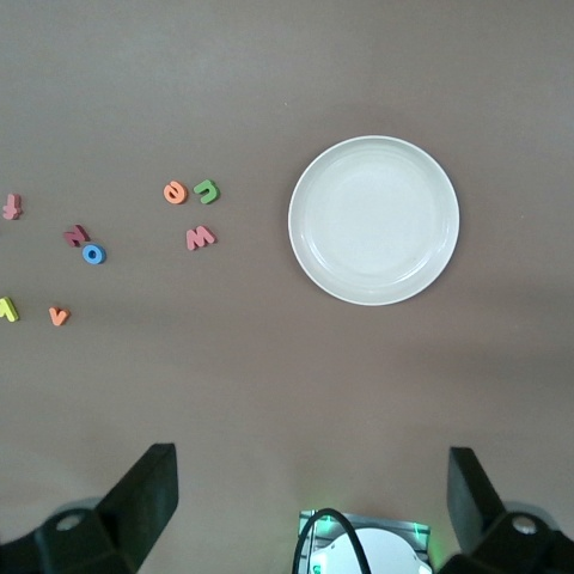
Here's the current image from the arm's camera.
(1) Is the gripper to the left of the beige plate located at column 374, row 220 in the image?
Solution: yes
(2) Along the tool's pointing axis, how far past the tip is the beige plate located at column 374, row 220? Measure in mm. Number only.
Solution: 406
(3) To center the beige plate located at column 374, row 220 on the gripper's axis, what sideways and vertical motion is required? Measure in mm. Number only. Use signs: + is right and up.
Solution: 48, 95
